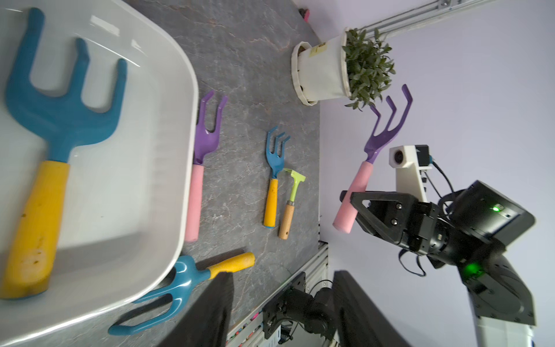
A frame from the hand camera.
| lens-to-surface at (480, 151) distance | 53.8 cm |
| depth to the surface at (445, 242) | 25.8 cm |
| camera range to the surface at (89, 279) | 18.2 cm |
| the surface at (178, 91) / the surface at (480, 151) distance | 74.2 cm |
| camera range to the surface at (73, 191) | 18.5 cm |
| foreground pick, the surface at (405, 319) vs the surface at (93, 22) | The surface at (93, 22) |
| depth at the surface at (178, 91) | 22.8 cm |
